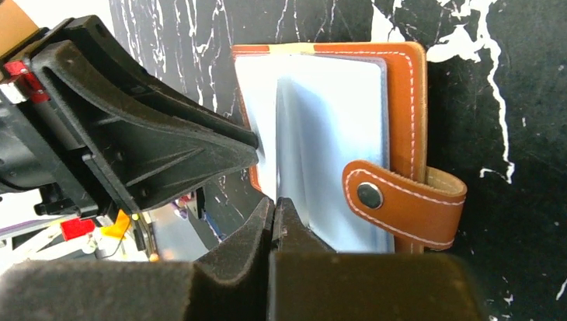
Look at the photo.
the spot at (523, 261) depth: 0.107 m
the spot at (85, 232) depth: 0.988 m
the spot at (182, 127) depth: 0.189 m
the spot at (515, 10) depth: 0.093 m
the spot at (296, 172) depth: 0.183 m
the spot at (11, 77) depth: 0.152 m
